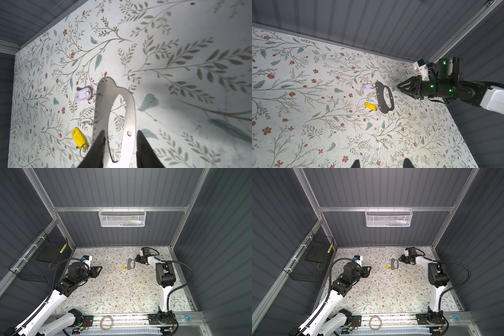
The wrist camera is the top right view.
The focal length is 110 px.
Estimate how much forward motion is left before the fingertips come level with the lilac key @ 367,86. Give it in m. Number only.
0.388

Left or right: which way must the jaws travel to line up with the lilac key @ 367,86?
left

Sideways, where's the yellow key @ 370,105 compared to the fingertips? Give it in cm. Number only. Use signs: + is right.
-4.1

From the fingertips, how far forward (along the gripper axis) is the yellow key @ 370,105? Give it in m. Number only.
0.322

